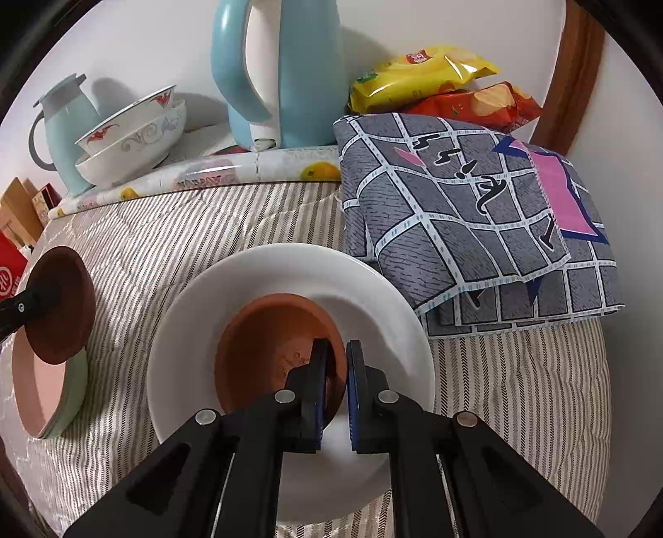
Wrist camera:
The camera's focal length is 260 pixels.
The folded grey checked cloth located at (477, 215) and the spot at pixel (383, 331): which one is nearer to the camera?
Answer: The spot at pixel (383, 331)
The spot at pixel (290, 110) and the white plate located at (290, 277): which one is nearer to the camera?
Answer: The white plate located at (290, 277)
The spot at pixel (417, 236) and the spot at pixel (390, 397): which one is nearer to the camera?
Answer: The spot at pixel (390, 397)
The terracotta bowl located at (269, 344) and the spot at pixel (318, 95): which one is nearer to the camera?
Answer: The terracotta bowl located at (269, 344)
